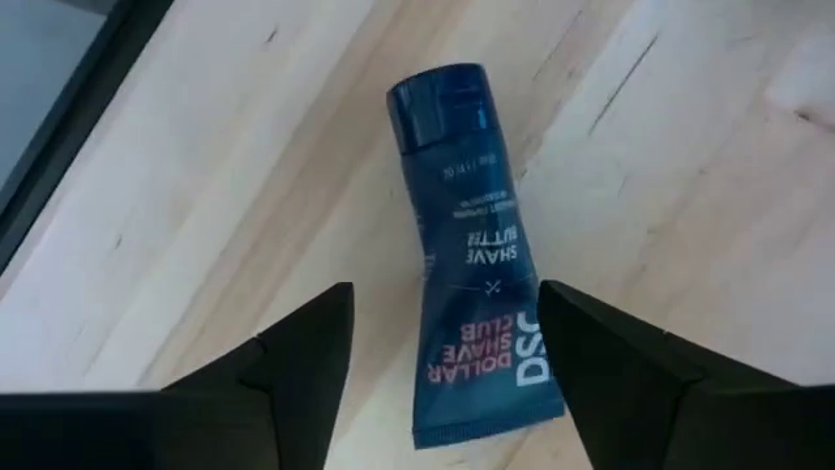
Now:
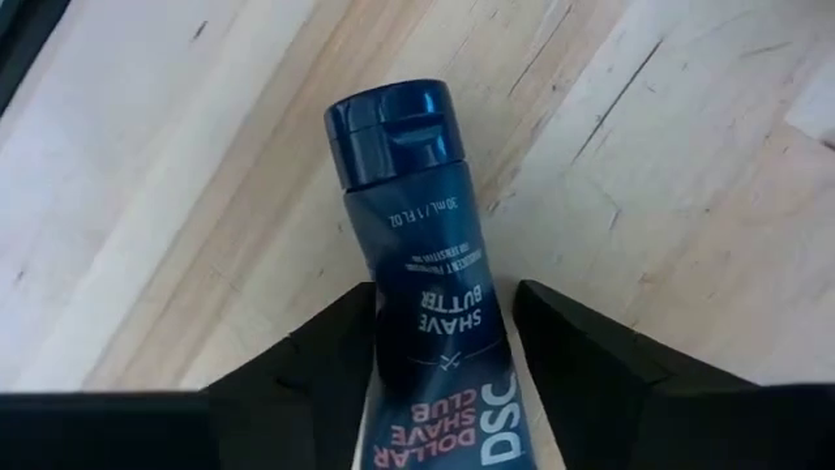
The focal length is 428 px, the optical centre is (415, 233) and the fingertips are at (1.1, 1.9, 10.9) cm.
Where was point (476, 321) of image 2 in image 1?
[513, 255]
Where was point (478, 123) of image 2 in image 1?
[507, 103]
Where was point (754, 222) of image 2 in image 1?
[744, 181]
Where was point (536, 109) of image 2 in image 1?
[556, 91]
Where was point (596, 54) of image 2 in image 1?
[604, 47]
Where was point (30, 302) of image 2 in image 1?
[125, 263]
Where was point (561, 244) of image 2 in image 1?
[579, 202]
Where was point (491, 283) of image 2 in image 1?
[523, 230]
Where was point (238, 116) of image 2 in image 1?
[304, 103]
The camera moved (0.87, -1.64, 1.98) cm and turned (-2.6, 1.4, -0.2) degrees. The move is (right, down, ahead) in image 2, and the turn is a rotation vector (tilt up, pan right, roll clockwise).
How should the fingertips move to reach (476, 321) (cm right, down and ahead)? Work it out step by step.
Match in image 1: (513, 255)
Lens distortion: small
Without the rotation = (513, 255) rotated by (2.6, -1.4, 0.2) degrees = (502, 236)
Disparity in y = 236 − 321 = -85 px
Pixels from centre = 236 − 233 = 3 px
Depth = (focal length × move down − pixels from centre × move ahead) ÷ disparity = (428 × (-1.64) − 3 × 1.98) ÷ (-85) = (-701.92 − 5.94) ÷ (-85) = -707.86 ÷ (-85) = 8.3 cm
Right of the camera = (x − centre x) × depth ÷ focal length = (476 − 415) × 8.3 ÷ 428 = 1.2 cm
Down from the camera = (y − centre y) × depth ÷ focal length = (321 − 233) × 8.3 ÷ 428 = 1.7 cm
Offset = (right, down, depth) − fingertips = (1.2, 1.7, 8.3) − (1.1, 1.9, 10.9) = (0.1, -0.2, -2.6) cm
Between the fingers? maybe
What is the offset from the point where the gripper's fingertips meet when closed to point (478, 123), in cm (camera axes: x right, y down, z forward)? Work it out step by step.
Match in image 1: (507, 103)
Lens distortion: small
Without the rotation = (507, 103) rotated by (2.6, -1.4, 0.2) degrees = (498, 82)
Disparity in y = 82 − 123 = -41 px
Pixels from centre = 82 − 233 = -151 px
Depth = (focal length × move down − pixels from centre × move ahead) ÷ disparity = (428 × (-1.64) − (-151) × 1.98) ÷ (-41) = (-701.92 − (-298.98)) ÷ (-41) = -402.94 ÷ (-41) = 9.8 cm
Right of the camera = (x − centre x) × depth ÷ focal length = (478 − 415) × 9.8 ÷ 428 = 1.4 cm
Down from the camera = (y − centre y) × depth ÷ focal length = (123 − 233) × 9.8 ÷ 428 = -2.5 cm
Offset = (right, down, depth) − fingertips = (1.4, -2.5, 9.8) − (1.1, 1.9, 10.9) = (0.3, -4.4, -1.1) cm
Between the fingers? no
